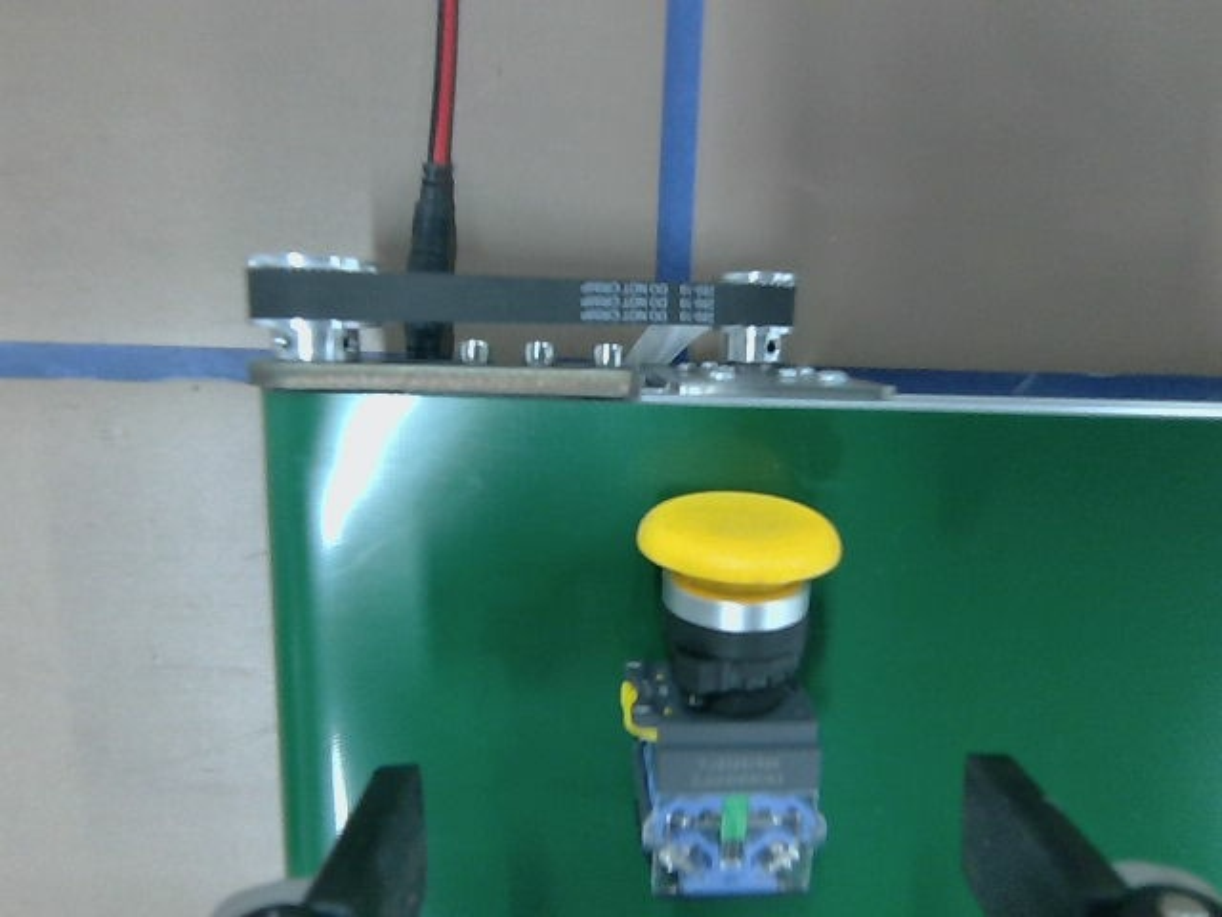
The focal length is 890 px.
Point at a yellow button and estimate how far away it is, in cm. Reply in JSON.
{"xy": [739, 539], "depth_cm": 17.6}
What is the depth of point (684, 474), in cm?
19.0
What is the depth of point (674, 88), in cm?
24.2
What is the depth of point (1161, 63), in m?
0.249
